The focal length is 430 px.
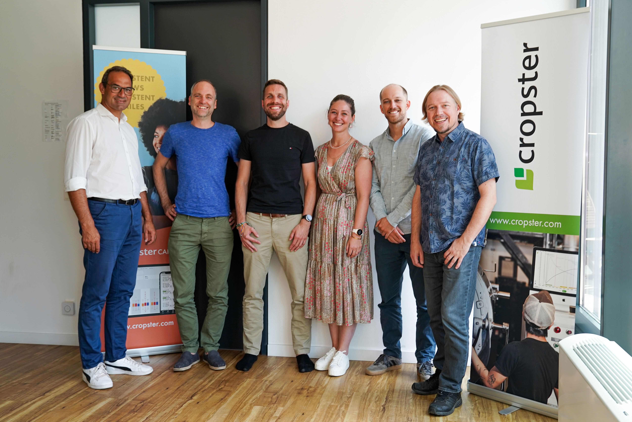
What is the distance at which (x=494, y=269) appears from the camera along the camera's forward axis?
94.1 inches

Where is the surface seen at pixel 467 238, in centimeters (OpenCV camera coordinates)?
(78, 14, 220)

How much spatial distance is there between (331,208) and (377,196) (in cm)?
31

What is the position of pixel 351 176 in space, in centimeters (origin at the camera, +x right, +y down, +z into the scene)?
(23, -23, 280)

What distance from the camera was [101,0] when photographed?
10.8ft

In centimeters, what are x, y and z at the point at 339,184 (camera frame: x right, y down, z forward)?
(15, -17, 284)

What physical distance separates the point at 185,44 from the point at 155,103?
58 cm

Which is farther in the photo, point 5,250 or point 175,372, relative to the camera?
point 5,250

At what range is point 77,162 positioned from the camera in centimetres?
250

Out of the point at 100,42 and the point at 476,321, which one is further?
the point at 100,42

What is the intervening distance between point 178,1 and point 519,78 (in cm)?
251

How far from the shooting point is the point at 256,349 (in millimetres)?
2990

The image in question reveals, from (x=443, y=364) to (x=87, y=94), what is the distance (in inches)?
123

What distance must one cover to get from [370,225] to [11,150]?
2.87m

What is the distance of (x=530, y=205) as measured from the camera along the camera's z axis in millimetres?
2285

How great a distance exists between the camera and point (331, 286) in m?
2.85

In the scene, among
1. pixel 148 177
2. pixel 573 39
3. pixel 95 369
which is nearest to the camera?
pixel 573 39

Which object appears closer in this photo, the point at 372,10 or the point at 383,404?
the point at 383,404

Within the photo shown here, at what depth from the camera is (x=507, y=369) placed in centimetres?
237

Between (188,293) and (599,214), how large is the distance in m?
2.63

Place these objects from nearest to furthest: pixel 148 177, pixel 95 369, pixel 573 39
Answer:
pixel 573 39 < pixel 95 369 < pixel 148 177

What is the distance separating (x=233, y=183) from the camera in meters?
3.25

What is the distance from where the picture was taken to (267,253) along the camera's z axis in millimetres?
2953
